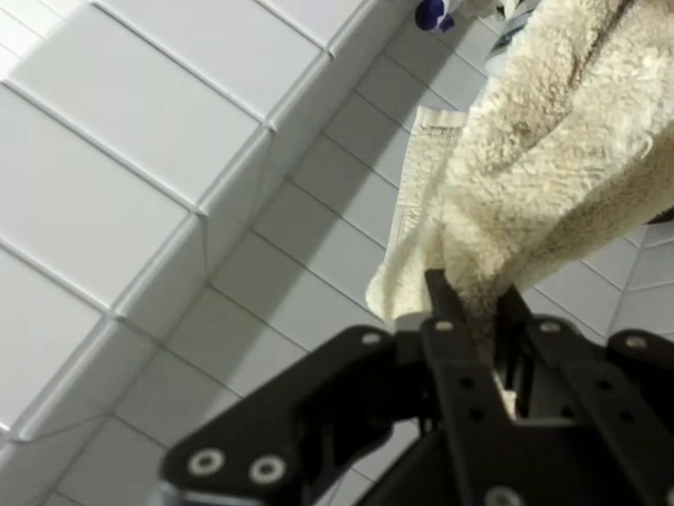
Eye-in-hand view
### Find the real distance, not the image one, between the spot at [364, 328] and the beige terry towel seen at [580, 140]. (in inches) Format: JSON
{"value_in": 2.9}

### Checking: how far is the spot at [51, 359] from the spot at [449, 98]? (in inches) Format: JSON
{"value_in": 21.7}

### If you stretched a string from the spot at [454, 358] straight to the spot at [296, 415], how long would it be? (in inches) Format: JSON
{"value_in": 1.4}

